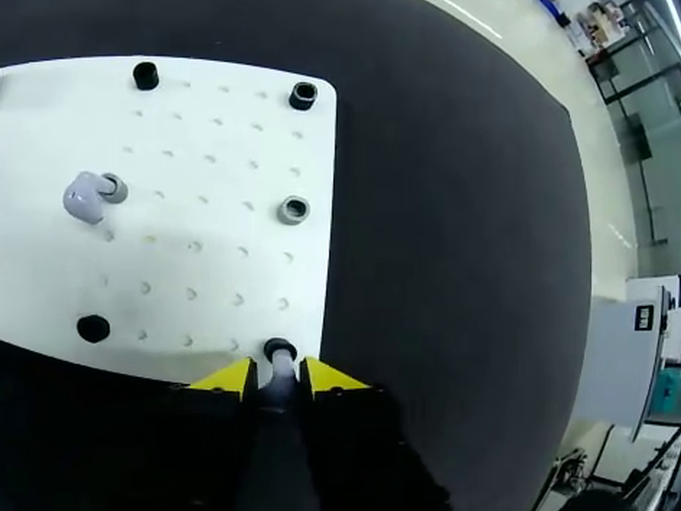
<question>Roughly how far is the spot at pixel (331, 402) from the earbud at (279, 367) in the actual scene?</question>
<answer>About 2.8 cm</answer>
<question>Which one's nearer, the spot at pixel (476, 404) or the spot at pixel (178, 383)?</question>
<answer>The spot at pixel (178, 383)</answer>
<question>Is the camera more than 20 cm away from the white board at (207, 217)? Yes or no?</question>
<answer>No</answer>
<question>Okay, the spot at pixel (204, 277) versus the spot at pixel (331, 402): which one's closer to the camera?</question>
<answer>The spot at pixel (331, 402)</answer>
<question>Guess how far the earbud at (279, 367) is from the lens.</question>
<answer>About 10.5 cm</answer>
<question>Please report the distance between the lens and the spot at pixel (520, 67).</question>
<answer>About 27.0 cm</answer>
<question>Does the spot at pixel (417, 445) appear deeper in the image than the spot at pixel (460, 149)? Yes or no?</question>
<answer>No</answer>
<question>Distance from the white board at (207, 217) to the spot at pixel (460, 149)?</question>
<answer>About 16.9 cm</answer>
